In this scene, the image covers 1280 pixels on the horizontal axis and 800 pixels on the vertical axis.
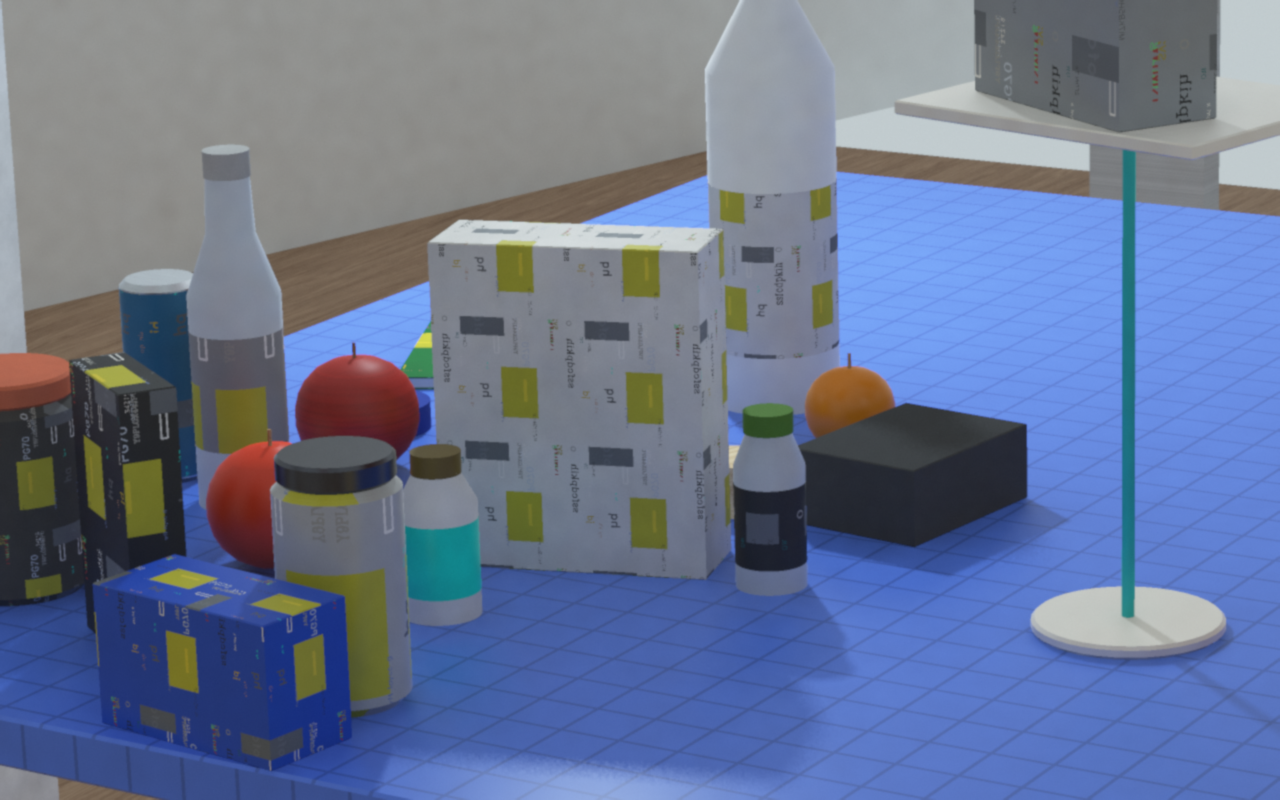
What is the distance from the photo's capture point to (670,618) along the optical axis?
2372mm

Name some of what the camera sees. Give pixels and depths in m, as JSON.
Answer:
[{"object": "bottle", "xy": [769, 504], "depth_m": 2.392}]

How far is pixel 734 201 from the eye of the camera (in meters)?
2.752

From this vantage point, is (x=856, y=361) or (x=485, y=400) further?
(x=856, y=361)

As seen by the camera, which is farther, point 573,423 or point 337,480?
point 573,423

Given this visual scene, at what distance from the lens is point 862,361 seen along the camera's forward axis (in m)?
2.914

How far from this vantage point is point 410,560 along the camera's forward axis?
2.367 metres

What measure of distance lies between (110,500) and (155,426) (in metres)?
0.058

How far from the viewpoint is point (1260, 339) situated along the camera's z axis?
293.9 centimetres

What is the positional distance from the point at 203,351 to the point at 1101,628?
2.041 ft

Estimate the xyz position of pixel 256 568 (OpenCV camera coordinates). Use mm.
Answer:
(-234, 103, 2488)

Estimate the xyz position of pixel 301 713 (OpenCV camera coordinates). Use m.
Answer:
(-0.179, 0.166, 2.159)

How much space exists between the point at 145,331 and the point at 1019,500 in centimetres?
57.4

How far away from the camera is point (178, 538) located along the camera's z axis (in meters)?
2.302

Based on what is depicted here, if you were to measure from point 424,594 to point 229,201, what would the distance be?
0.333 meters

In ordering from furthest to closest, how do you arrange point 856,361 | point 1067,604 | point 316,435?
point 856,361 > point 316,435 > point 1067,604

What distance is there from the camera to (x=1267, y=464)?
2636 millimetres

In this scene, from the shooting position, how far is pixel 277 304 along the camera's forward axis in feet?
8.472
